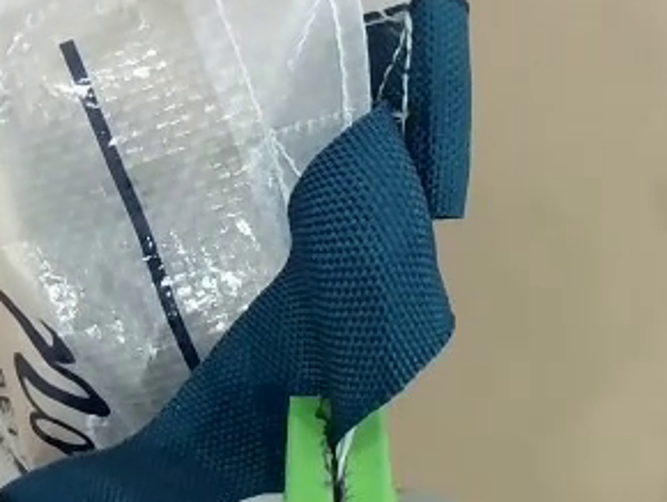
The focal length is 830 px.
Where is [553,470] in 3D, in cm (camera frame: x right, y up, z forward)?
(13.6, -13.8, 49.6)

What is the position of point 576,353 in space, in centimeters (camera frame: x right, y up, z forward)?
(15.2, -6.5, 50.7)

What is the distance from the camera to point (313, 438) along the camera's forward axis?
0.424 ft

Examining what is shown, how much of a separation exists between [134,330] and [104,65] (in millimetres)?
54

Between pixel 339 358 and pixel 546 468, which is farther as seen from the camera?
pixel 546 468

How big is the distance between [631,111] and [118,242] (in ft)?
1.510

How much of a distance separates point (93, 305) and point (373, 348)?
0.070 m

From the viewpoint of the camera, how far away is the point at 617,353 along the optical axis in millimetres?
531

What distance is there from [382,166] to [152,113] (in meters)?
0.053

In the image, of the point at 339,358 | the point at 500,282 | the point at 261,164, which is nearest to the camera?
the point at 339,358

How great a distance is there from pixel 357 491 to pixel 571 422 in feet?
1.370

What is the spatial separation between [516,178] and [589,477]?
20.5 centimetres

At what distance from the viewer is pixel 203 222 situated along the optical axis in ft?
0.518

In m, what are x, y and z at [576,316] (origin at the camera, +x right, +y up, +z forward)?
(0.152, -0.042, 0.507)

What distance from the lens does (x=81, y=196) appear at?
16.3cm

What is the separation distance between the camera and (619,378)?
0.533 m

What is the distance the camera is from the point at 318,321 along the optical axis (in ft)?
0.426

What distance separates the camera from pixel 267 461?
0.145 meters

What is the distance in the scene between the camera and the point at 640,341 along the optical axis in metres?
0.545

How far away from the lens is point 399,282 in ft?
0.413

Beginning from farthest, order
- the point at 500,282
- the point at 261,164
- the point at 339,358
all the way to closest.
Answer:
the point at 500,282
the point at 261,164
the point at 339,358

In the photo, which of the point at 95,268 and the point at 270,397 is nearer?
the point at 270,397

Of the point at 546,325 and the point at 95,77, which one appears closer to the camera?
the point at 95,77
